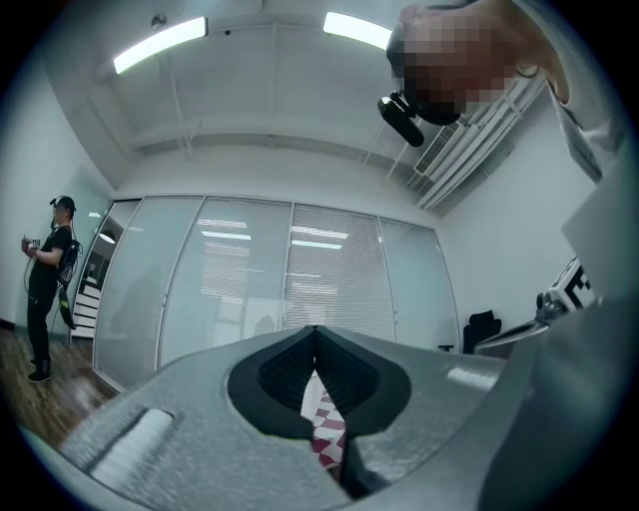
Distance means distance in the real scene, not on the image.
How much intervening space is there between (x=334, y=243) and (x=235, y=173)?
65.16 inches

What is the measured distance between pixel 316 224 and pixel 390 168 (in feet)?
6.58

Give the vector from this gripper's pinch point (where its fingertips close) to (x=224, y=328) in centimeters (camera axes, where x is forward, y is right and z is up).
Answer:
(92.7, -77.9, -55.4)

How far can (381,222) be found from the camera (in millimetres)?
1872

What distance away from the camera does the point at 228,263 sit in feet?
4.16

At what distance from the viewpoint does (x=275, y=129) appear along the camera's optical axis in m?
1.71

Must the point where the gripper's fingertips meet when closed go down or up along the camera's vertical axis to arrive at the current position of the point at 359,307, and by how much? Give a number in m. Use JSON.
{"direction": "down", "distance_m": 0.451}

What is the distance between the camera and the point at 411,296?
149.6cm

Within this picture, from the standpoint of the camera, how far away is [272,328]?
1125mm

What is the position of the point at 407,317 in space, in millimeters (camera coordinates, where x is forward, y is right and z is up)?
(1383, 934, -668)

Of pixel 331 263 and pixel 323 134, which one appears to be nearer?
pixel 331 263

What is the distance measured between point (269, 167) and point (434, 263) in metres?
2.69

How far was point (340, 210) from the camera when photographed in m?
1.79

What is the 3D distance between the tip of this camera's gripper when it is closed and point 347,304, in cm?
132.5

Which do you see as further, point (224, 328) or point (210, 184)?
point (210, 184)

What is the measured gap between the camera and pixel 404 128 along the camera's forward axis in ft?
0.62

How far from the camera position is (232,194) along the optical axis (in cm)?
158.6

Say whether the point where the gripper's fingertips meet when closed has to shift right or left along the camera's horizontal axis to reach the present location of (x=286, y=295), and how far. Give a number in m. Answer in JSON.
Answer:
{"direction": "left", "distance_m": 0.293}

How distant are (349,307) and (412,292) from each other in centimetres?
80.3

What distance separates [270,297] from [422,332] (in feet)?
5.32

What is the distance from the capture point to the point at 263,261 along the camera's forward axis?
4.424 feet

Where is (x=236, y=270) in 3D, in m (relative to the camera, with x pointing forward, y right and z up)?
(1.260, -0.748, -0.149)

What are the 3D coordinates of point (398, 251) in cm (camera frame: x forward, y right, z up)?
(172.5, 98.3, 4.3)

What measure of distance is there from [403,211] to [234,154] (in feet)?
9.13

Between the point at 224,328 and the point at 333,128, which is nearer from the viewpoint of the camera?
the point at 224,328

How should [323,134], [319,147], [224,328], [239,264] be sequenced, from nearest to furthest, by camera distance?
[224,328] → [239,264] → [323,134] → [319,147]

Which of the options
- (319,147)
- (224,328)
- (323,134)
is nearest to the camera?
(224,328)
